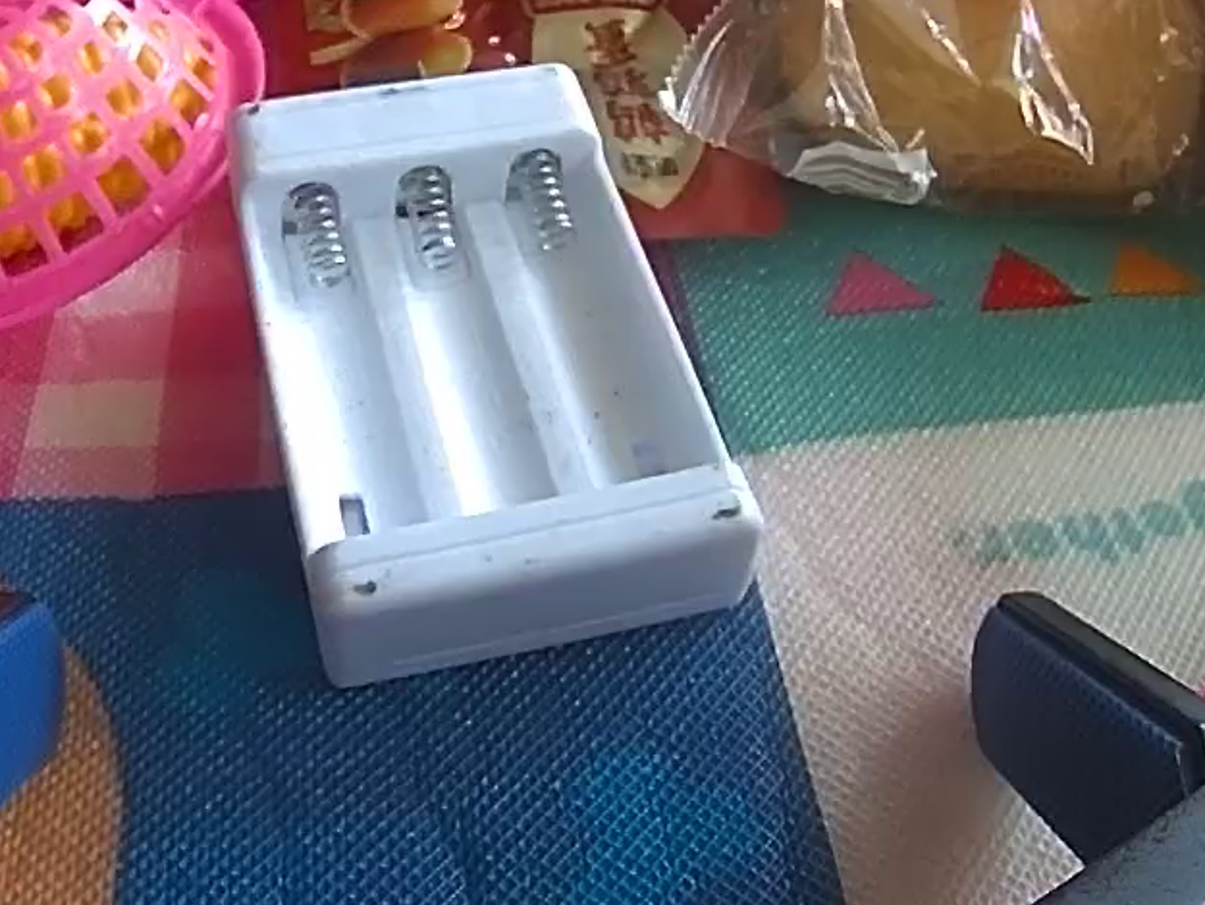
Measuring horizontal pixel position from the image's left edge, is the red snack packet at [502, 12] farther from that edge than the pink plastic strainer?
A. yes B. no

A.

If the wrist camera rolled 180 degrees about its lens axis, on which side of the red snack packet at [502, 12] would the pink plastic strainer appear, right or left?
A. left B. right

B.

